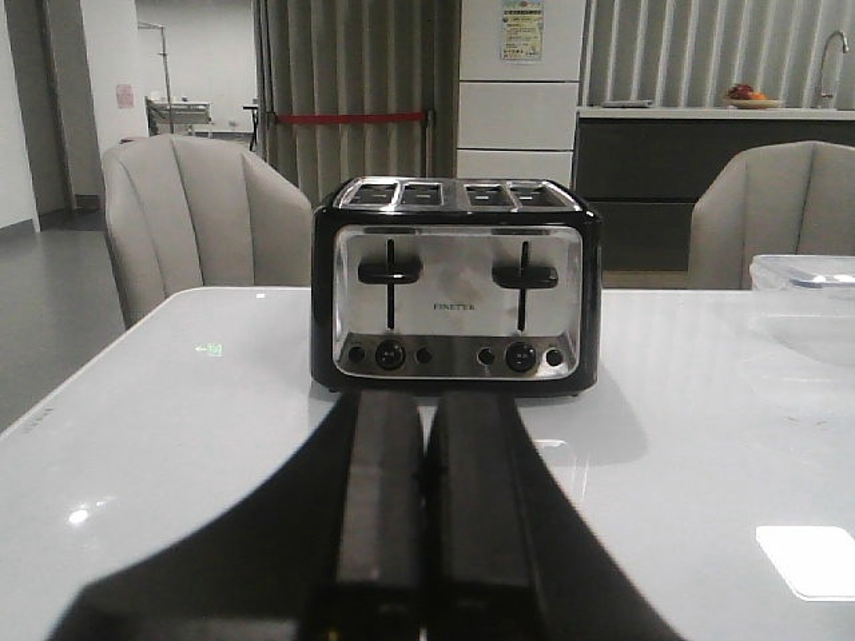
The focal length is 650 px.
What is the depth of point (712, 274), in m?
1.64
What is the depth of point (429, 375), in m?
0.58
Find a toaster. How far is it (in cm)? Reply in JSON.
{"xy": [456, 283], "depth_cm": 56.5}
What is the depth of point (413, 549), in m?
0.08
